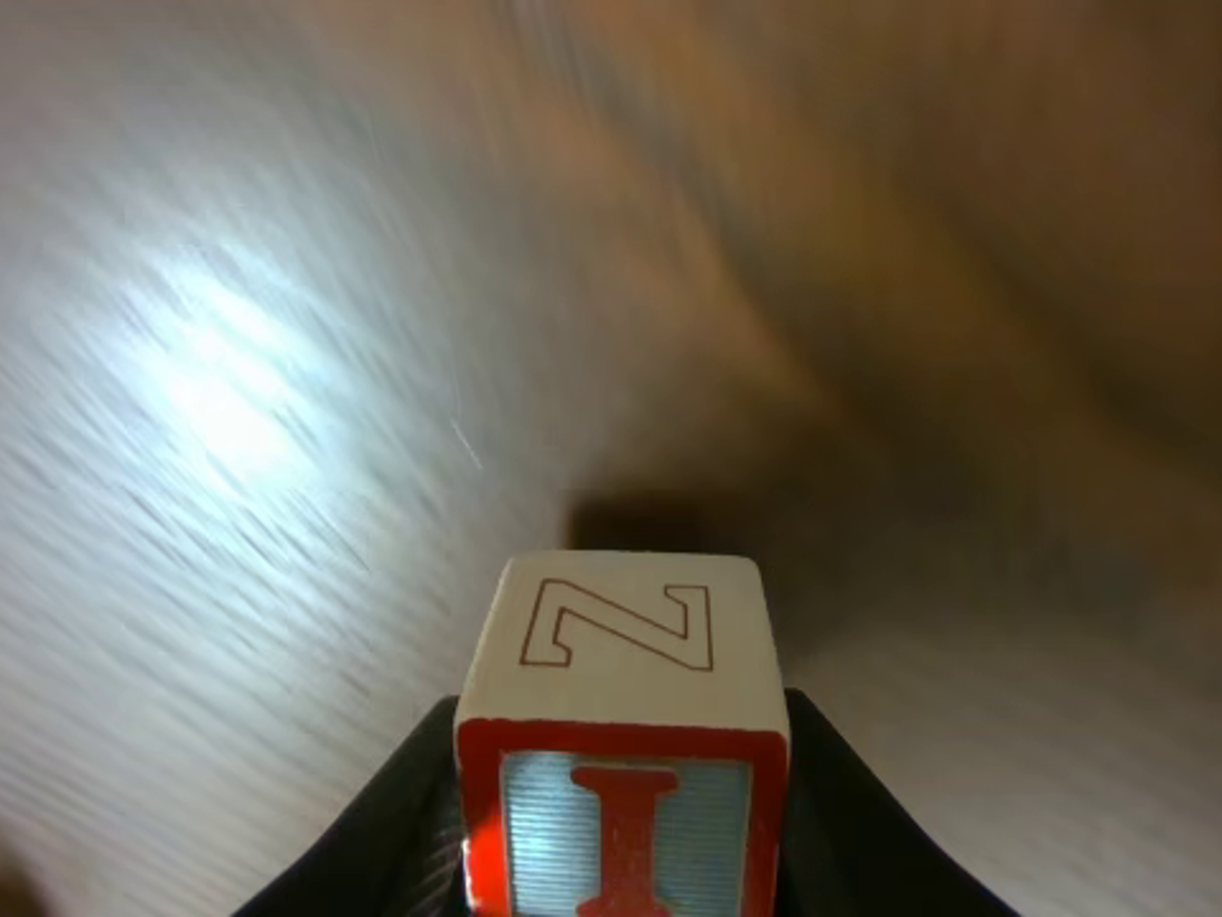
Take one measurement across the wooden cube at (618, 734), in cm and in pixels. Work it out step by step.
True span ≈ 2.9 cm
Endpoints: (456, 734), (787, 734)
Apparent span = 787 - 456 = 331 px
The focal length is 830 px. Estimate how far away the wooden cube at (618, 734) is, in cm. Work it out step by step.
Distance = focal length × true span / apparent span = 830 × 2.9 / 331 = 7.3 cm
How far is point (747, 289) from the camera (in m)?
0.097
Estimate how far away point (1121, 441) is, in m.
0.099
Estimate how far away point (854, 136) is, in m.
0.090
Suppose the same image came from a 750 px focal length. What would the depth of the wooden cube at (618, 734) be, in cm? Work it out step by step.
Distance = focal length × true span / apparent span = 750 × 2.9 / 331 = 6.6 cm
